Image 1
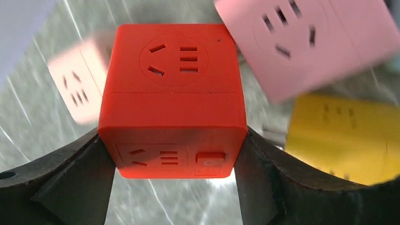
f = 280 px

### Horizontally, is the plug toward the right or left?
Right.

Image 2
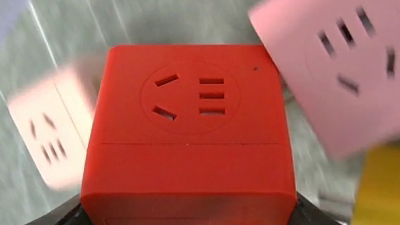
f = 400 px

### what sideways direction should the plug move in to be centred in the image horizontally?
Left.

